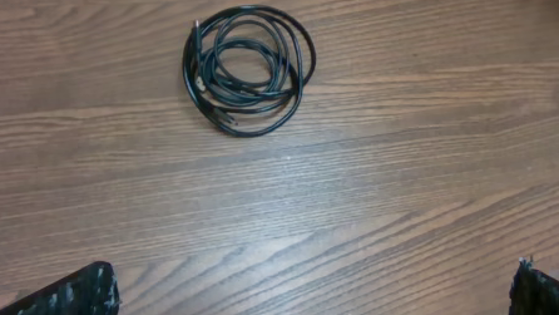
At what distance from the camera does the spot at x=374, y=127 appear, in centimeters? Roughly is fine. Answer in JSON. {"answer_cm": 45}
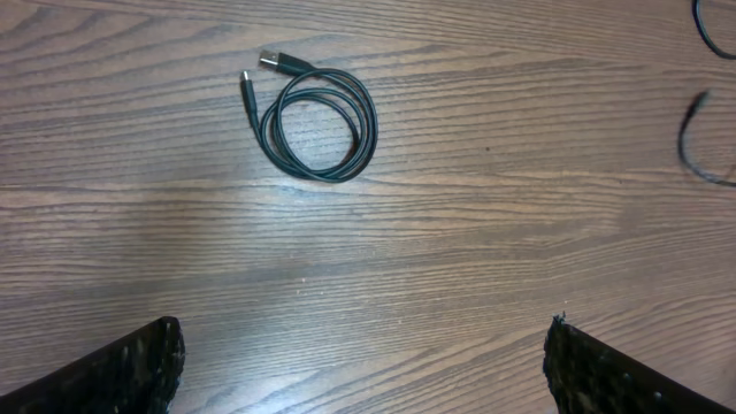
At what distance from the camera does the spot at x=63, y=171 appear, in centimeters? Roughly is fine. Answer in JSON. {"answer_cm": 26}
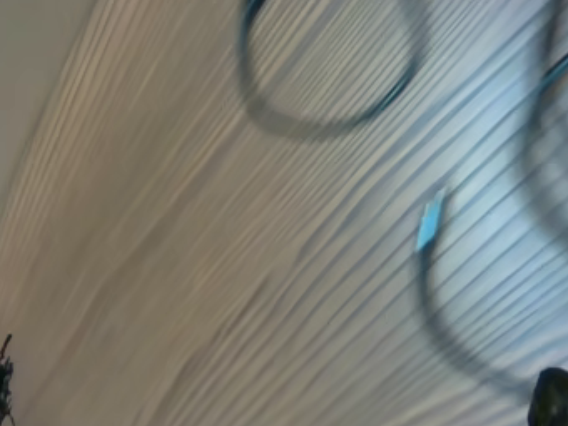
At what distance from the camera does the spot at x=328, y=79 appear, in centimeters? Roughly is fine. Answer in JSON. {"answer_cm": 32}
